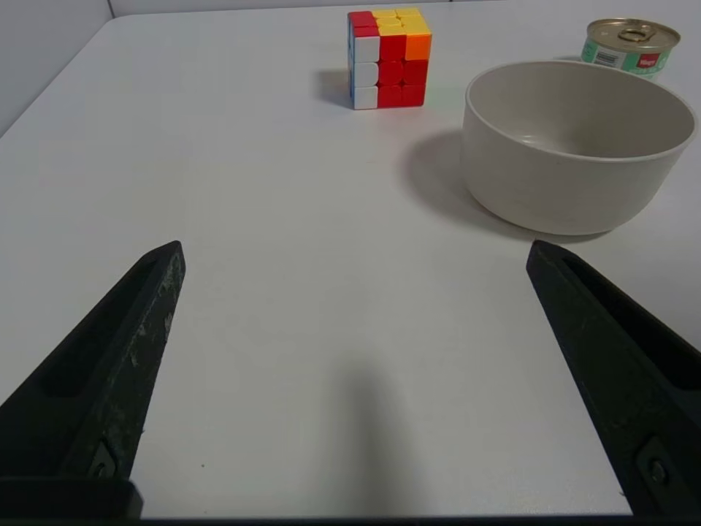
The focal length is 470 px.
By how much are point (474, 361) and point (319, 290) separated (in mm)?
79

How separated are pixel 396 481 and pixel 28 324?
0.610 ft

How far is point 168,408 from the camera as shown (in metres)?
0.190

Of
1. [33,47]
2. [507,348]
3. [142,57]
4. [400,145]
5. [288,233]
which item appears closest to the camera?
[507,348]

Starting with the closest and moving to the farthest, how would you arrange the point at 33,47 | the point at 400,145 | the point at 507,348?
the point at 507,348 < the point at 400,145 < the point at 33,47

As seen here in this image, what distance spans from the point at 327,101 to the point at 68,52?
268mm

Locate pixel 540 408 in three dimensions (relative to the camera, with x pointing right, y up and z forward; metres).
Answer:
(0.076, -0.058, 0.194)

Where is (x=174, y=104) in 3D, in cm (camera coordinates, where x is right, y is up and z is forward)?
(-14.3, 12.9, 37.2)

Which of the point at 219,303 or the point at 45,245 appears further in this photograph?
the point at 45,245

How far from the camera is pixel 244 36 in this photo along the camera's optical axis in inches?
18.74

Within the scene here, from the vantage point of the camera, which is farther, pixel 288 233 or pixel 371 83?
pixel 371 83

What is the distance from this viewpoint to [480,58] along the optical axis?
1.428 ft

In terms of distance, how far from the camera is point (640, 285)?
0.240 m

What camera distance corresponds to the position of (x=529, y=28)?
48.5 cm

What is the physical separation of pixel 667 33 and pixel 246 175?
342 mm

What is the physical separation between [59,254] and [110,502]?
0.784ft

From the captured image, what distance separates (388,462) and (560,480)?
2.41 inches

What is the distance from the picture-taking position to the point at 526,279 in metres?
0.241

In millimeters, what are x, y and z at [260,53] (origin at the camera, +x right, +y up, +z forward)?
(-87, 200, 443)

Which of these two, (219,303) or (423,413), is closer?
(423,413)

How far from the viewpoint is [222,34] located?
1.562ft

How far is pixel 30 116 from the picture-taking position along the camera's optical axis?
0.357 metres

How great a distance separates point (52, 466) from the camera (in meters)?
0.060
